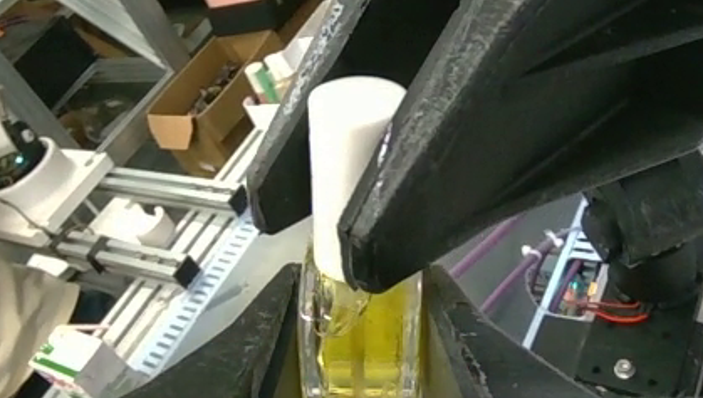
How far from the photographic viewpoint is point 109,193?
98.8cm

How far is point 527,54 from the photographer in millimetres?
107

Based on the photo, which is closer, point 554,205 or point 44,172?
point 554,205

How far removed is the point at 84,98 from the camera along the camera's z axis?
2.81m

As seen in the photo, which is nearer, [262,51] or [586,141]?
[586,141]

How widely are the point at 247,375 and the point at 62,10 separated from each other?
114.48 inches

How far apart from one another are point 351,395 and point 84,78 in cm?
286.9

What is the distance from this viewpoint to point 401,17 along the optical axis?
0.402 ft

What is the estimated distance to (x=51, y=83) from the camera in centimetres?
262.9

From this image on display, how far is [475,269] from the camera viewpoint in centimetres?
64.7

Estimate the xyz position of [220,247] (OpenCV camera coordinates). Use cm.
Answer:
(-14.5, 5.4, 81.4)

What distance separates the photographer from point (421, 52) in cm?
13.0

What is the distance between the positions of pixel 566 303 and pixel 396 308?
1.647 feet

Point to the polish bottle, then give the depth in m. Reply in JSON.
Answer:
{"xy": [363, 363], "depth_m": 0.119}

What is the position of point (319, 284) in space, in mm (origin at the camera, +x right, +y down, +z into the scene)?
(-5, 14, 119)

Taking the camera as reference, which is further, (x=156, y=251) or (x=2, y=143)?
(x=2, y=143)

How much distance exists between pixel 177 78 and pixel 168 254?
5.441 feet

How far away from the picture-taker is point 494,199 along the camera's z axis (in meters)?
0.12
